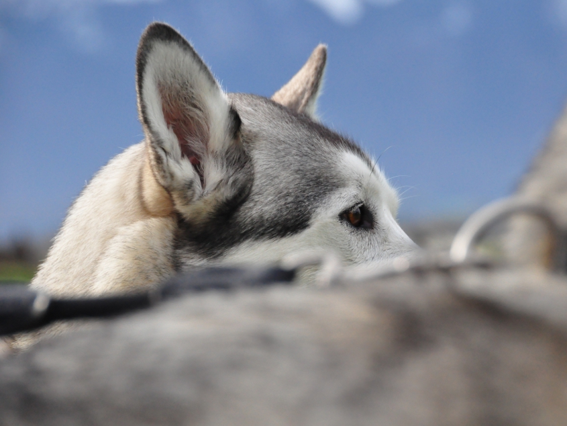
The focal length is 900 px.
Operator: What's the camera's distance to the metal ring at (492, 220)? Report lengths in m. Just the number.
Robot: 0.351
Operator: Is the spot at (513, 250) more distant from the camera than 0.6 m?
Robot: No.
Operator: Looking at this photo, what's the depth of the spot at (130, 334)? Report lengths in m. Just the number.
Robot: 0.332
